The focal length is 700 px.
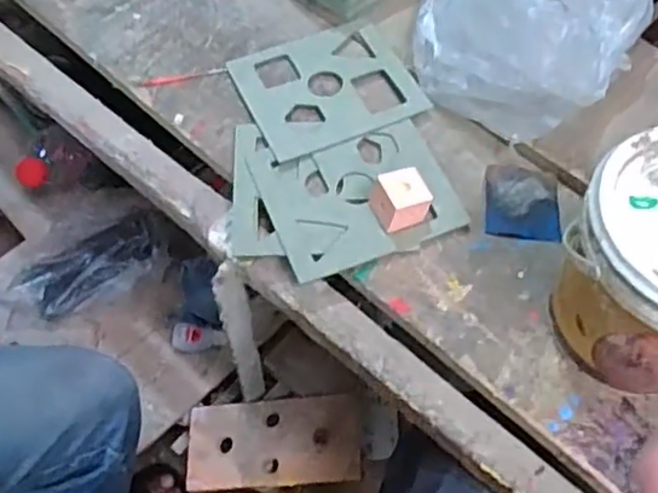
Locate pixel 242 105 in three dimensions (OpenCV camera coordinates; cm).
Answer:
(-7.2, -11.7, 57.9)

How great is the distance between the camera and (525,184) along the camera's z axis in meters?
0.540

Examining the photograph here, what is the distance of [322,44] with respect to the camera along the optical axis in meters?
0.612

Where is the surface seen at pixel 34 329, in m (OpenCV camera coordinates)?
(-0.349, 0.098, 0.827)

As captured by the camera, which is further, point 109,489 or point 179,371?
point 179,371

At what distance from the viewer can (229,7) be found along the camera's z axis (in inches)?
25.19

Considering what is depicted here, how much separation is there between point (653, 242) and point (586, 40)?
0.588 ft

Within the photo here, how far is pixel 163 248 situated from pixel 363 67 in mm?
377

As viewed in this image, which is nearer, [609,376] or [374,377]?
[609,376]

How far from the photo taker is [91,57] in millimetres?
610

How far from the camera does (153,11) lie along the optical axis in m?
0.637

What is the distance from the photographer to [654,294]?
1.162ft

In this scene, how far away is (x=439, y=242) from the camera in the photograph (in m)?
0.517

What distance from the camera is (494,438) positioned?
470 millimetres

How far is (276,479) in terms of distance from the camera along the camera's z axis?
2.416 feet

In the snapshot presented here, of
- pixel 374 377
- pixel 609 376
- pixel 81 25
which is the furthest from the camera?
pixel 81 25

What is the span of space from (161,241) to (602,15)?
1.784 ft

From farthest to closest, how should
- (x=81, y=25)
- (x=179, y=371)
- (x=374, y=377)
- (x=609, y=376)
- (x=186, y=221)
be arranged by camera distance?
(x=179, y=371) > (x=81, y=25) > (x=186, y=221) > (x=374, y=377) > (x=609, y=376)

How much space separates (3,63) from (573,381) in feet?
1.821

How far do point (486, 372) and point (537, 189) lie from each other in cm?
15.7

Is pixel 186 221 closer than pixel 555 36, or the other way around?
pixel 555 36

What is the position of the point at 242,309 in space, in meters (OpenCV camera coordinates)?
(-0.075, 0.055, 0.607)

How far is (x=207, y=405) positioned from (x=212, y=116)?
36.4cm
